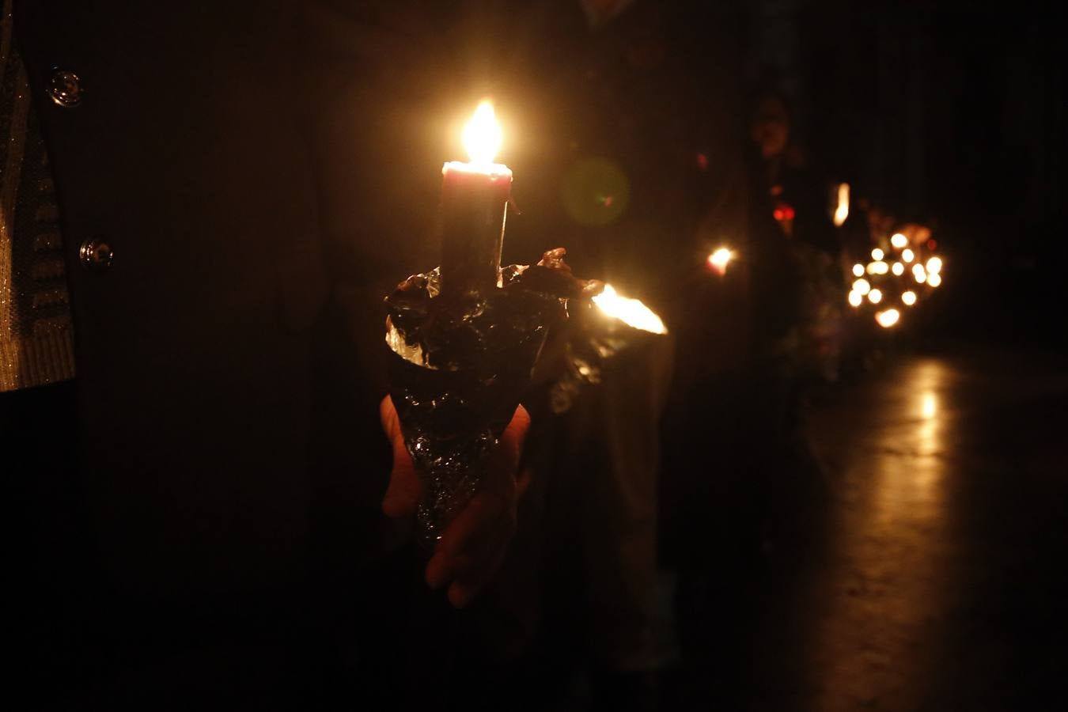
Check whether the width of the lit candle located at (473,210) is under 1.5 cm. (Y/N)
N
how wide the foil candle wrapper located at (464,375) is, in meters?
I'd say 0.073 m.
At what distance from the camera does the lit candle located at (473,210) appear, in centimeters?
Maybe 70.7 cm.
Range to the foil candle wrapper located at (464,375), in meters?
Maybe 0.756 m.
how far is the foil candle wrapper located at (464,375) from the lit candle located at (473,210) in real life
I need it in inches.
They're about 3.6 in apart.
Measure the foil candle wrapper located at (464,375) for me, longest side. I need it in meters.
Somewhere around 0.141 m.
